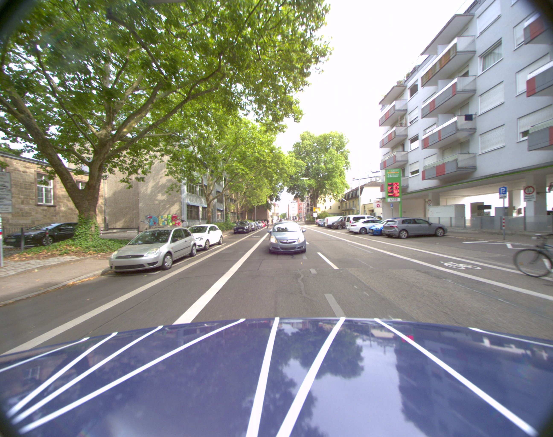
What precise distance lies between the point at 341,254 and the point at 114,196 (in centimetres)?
3097

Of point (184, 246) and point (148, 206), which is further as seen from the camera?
point (148, 206)

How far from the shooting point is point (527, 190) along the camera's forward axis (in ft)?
39.4

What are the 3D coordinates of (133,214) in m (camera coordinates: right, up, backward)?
(-19.68, 0.90, -26.42)

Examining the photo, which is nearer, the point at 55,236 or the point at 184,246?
the point at 184,246

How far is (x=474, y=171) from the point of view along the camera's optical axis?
1430 centimetres

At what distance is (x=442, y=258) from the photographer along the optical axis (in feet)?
25.4

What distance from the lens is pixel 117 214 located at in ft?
87.0

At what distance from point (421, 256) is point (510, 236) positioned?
9.64 m

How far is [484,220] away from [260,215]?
64766 millimetres

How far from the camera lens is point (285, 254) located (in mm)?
9115

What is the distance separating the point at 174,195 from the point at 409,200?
106 ft

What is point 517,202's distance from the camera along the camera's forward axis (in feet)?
63.6

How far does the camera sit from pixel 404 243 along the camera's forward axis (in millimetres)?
11901

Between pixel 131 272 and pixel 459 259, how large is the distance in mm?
11510

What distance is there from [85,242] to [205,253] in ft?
17.3

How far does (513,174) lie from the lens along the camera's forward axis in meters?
11.6

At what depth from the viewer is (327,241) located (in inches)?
553

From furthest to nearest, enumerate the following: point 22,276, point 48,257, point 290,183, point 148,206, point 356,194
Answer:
point 356,194
point 290,183
point 148,206
point 48,257
point 22,276

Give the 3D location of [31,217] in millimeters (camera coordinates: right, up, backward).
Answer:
(-23315, 252, -18414)

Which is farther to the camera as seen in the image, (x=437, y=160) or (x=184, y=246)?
(x=437, y=160)

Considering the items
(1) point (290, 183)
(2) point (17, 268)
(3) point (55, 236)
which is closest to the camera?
(2) point (17, 268)

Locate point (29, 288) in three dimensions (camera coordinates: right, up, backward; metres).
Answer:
(-6.88, -1.88, -5.38)
